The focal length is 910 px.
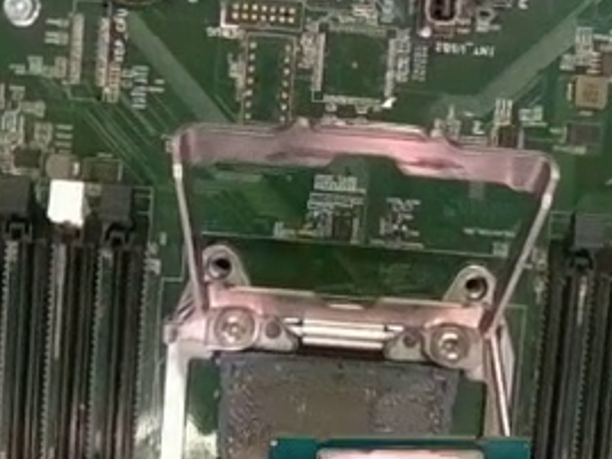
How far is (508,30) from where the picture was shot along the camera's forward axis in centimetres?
19.5

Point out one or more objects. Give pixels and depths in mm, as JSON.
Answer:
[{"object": "open black socket", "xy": [312, 407], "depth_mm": 197}]

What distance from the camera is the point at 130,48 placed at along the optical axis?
197 mm

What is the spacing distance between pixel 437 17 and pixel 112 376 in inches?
4.09

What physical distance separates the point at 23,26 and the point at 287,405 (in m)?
0.10

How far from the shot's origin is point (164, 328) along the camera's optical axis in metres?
0.20

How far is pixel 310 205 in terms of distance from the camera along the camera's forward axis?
0.20 m

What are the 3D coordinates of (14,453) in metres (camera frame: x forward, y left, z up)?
(0.200, 0.064, -0.049)

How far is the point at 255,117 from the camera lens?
19.7 cm

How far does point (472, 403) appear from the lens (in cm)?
19.8

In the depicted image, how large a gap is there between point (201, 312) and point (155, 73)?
0.05 meters

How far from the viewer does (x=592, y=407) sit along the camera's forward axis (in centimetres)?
19.6

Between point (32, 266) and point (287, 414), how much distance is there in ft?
0.21

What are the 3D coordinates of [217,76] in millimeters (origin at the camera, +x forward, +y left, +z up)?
(197, 19, 33)

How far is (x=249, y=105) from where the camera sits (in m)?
0.20
